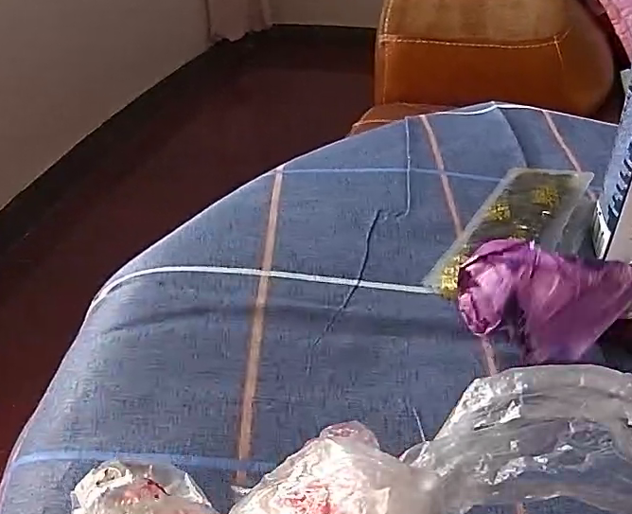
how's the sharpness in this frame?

It's a bit soft, with fine details smeared.

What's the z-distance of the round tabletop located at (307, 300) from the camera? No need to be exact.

9 inches

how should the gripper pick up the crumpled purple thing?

Pinch it gently, since it looks thin and soft and could tear or deform.

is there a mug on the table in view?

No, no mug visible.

